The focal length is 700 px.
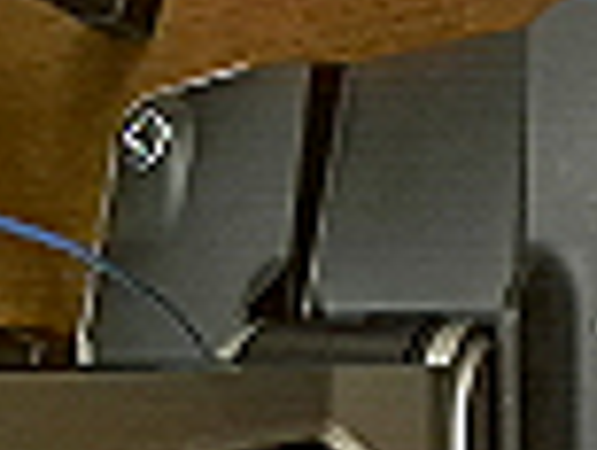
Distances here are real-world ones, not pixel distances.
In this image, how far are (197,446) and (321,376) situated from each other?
7.4 centimetres

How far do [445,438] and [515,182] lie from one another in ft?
0.714

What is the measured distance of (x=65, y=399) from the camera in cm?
20.5

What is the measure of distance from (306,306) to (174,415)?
32.9 centimetres

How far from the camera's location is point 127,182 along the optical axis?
69.6cm

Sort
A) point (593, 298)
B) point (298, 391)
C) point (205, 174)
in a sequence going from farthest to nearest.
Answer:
point (205, 174) → point (593, 298) → point (298, 391)

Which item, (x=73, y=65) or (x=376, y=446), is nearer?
(x=376, y=446)

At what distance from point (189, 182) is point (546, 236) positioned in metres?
0.335

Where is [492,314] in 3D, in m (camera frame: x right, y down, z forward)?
(0.130, 0.060, 0.457)

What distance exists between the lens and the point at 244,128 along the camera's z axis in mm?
629

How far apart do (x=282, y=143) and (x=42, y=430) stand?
422 millimetres

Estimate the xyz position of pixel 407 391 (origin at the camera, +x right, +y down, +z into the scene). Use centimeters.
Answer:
(5.3, 8.2, 33.7)

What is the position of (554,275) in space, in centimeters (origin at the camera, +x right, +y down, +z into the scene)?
(16.1, 3.1, 42.4)

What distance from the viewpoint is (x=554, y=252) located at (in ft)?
1.405

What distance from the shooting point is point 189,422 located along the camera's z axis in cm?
24.3

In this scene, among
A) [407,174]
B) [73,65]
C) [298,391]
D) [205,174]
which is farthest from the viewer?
[73,65]

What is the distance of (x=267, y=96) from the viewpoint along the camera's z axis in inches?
24.58

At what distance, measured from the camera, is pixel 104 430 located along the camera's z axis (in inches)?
8.40

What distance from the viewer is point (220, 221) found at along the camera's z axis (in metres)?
0.614

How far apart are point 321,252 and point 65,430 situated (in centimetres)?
38.6

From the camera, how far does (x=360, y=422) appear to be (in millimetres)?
315

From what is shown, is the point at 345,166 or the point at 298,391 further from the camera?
the point at 345,166

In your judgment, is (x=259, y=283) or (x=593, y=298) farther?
(x=259, y=283)
